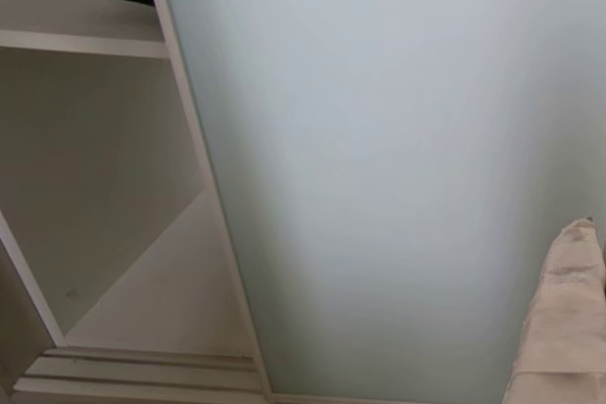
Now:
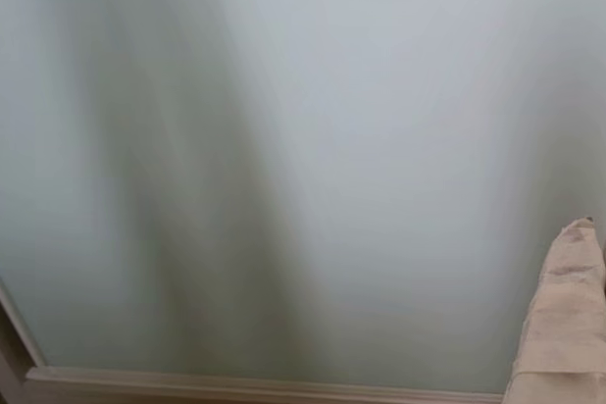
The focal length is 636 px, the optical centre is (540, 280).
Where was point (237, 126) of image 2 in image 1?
[230, 133]
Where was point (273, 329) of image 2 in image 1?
[267, 340]
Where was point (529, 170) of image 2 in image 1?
[529, 178]
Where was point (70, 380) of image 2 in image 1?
[59, 392]
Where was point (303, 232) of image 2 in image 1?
[298, 241]
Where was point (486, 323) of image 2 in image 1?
[486, 334]
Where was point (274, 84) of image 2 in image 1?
[267, 90]
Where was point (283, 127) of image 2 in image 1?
[277, 134]
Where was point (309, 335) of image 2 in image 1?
[304, 346]
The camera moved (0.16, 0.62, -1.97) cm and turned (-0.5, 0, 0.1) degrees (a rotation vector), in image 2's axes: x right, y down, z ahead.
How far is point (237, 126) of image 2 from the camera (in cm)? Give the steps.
Match in image 1: (230, 133)
Lens distortion: small
Without the rotation = (230, 133) rotated by (0.5, 0, -0.1) degrees = (229, 128)
Shift in x = 229 - 237 = -8 px, too small to triangulate
Depth by eye ≈ 65.2 cm
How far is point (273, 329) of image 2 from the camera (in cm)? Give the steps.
Match in image 1: (267, 340)
Lens distortion: small
Without the rotation = (267, 340) rotated by (0.5, 0, -0.1) degrees = (267, 335)
Shift in x = 267 - 273 = -6 px, too small to triangulate
Depth by eye ≈ 81.7 cm
